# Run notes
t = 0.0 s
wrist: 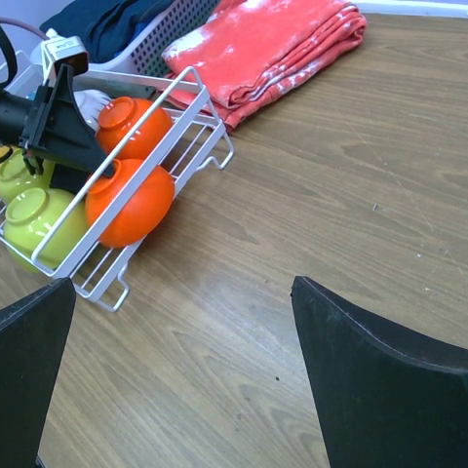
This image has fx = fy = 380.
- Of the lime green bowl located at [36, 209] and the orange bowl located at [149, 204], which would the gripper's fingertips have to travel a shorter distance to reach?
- The orange bowl.
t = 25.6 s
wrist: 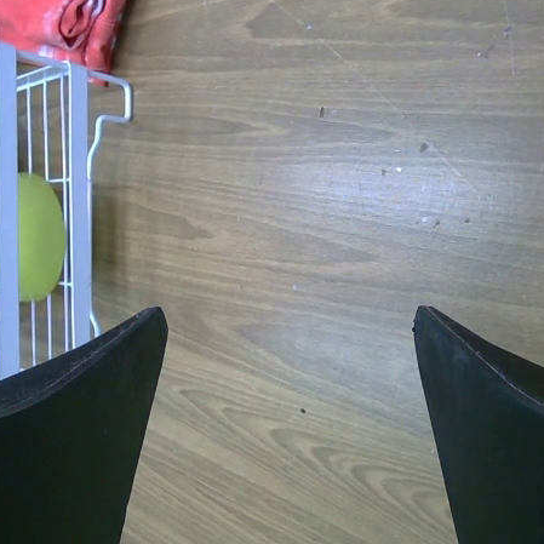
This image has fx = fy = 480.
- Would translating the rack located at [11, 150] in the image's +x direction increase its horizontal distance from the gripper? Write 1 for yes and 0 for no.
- 0
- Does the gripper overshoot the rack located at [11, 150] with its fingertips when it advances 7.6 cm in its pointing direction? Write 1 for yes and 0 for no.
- 0
